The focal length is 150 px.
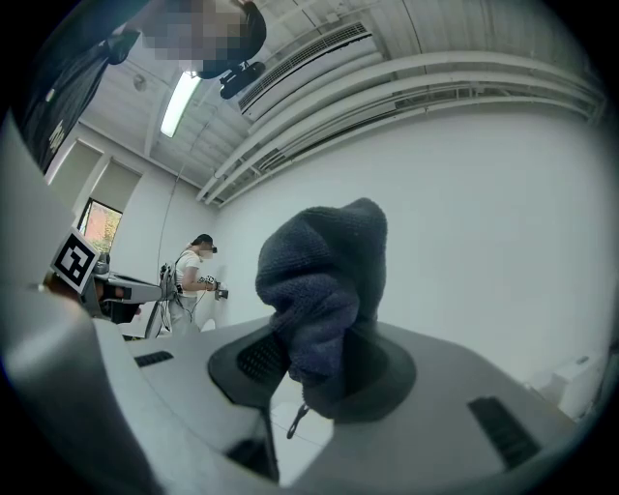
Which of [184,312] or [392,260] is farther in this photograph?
[184,312]

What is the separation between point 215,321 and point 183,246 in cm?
136.8

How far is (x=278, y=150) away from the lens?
140.7 cm

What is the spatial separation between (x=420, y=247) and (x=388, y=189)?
16.43 inches

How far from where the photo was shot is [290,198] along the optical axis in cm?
134.0

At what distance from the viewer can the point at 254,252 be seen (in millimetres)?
1388

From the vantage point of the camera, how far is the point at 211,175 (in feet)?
6.83

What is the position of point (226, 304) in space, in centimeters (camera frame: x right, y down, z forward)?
(-95.9, 66.8, 141.8)

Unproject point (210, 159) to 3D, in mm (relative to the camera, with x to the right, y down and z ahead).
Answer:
(-1569, -1298, 1773)

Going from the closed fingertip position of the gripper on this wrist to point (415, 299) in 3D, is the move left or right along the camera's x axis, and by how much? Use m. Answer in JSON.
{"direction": "right", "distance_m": 0.490}

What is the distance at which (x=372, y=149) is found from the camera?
0.99 m

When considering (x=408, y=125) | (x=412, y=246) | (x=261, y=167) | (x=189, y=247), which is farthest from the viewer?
(x=261, y=167)

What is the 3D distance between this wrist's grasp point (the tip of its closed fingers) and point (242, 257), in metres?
1.59

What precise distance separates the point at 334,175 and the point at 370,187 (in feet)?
1.17

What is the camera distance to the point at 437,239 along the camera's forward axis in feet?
1.98

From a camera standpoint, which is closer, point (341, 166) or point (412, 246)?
point (412, 246)

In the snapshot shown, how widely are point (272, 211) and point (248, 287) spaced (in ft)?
2.60

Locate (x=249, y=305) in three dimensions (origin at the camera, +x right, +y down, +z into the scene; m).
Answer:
(-0.583, 0.556, 1.211)

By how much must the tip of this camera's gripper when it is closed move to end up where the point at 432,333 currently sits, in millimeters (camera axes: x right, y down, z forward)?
(546, 350, 381)

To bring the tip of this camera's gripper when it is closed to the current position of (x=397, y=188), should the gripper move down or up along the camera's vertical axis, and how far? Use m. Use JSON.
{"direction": "up", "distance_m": 0.400}

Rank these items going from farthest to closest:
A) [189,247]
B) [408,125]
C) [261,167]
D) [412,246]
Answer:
[261,167], [189,247], [408,125], [412,246]

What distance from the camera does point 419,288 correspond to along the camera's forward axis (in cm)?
59.0

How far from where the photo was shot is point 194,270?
116.1 cm

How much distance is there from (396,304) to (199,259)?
1.66 m

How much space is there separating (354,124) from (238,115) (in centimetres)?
127.1

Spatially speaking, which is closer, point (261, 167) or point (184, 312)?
point (184, 312)

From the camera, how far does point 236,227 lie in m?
1.81
